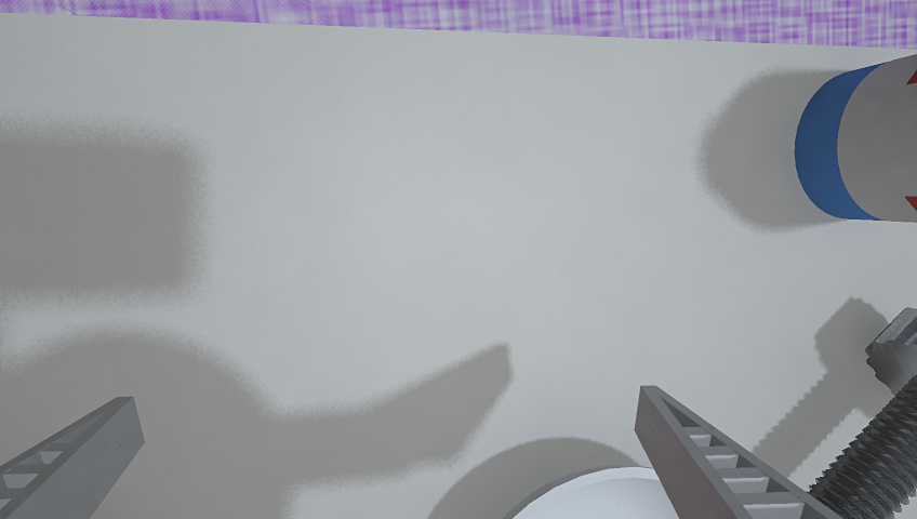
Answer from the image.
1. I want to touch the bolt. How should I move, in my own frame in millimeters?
right 145, then down 35, then forward 30
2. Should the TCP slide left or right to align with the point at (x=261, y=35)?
left
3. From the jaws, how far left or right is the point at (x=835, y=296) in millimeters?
right 145
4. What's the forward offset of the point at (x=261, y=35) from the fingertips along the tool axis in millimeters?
49
